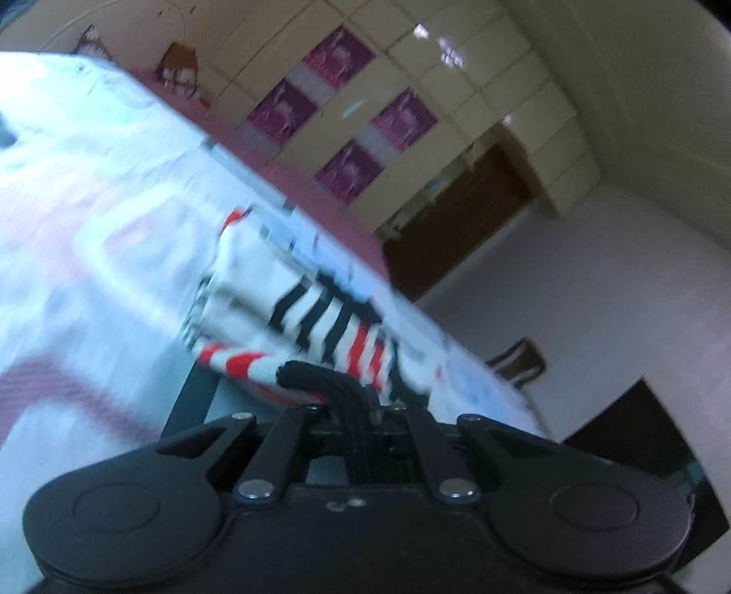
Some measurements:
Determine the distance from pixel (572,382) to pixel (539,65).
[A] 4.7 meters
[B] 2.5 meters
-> [B] 2.5 meters
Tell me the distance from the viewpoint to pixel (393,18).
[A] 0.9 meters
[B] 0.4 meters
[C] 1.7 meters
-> [C] 1.7 meters
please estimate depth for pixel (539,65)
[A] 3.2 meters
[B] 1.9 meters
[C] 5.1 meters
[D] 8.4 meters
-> [B] 1.9 meters
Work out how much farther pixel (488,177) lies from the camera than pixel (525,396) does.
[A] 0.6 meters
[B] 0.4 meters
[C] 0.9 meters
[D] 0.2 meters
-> [C] 0.9 meters
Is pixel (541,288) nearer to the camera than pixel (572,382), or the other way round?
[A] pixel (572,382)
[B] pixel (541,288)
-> [A] pixel (572,382)
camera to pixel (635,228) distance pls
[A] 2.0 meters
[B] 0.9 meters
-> [A] 2.0 meters
